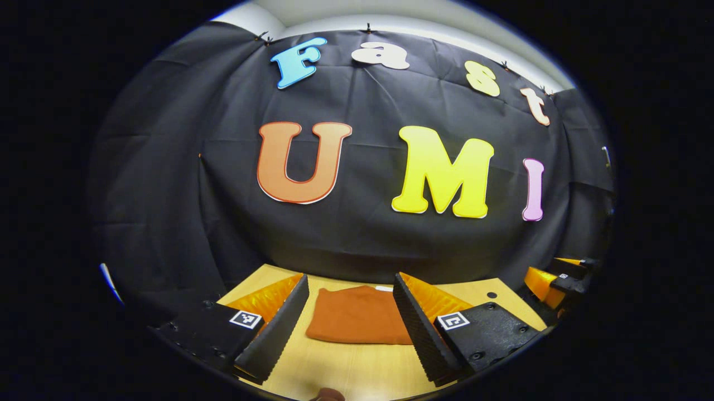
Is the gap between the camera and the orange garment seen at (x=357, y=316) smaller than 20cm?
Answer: no
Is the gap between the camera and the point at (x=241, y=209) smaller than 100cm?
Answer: yes
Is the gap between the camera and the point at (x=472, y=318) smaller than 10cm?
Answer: yes
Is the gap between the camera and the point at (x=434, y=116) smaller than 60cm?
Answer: yes
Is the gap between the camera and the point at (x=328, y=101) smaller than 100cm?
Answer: yes
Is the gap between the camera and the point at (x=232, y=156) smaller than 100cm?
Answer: yes
